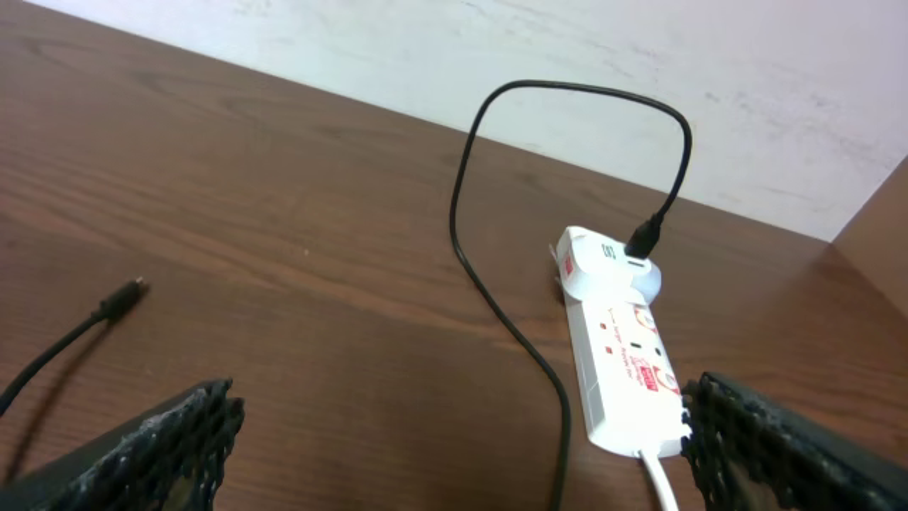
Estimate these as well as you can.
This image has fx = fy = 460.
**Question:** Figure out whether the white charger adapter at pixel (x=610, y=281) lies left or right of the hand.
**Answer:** Right

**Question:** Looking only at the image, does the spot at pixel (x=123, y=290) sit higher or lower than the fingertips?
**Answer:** Higher

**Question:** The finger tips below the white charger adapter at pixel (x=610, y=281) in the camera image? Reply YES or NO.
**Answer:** YES

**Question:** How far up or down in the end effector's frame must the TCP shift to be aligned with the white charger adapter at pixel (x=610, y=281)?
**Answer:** Down 8.1 cm

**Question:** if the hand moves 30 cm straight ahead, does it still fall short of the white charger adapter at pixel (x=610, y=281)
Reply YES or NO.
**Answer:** NO

